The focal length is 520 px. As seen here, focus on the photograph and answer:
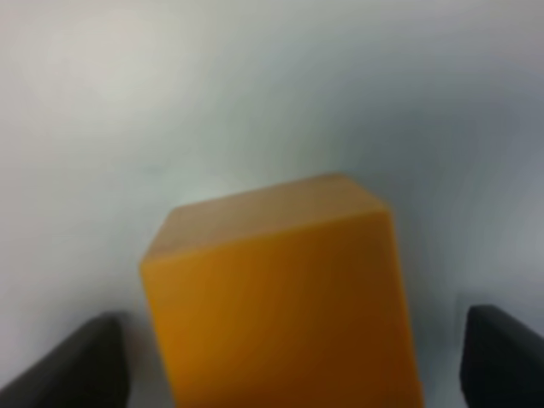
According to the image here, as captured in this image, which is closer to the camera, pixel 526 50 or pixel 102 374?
pixel 102 374

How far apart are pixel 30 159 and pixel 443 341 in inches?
4.76

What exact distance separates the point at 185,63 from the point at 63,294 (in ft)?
0.215

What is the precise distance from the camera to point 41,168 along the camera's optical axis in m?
0.127

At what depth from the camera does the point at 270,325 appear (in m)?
0.093

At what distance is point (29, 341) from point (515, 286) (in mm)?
130

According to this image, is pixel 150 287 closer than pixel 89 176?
Yes

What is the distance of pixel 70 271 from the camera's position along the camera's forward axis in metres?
0.132

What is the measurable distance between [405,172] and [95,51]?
0.082m

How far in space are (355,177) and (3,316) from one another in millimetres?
96

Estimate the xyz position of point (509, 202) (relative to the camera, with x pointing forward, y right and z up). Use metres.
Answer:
(0.141, 0.064, 0.000)

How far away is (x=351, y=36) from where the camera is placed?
0.129 metres

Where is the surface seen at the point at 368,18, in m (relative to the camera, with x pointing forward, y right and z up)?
(0.129, 0.024, 0.046)

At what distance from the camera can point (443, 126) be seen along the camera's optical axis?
5.34 inches

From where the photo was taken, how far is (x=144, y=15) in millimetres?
123

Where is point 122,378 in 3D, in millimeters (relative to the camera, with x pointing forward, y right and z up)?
(118, -33, -39)

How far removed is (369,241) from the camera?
0.299 ft

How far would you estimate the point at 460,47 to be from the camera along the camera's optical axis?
0.435 feet

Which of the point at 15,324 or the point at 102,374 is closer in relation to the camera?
the point at 102,374

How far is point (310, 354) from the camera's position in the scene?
94 mm
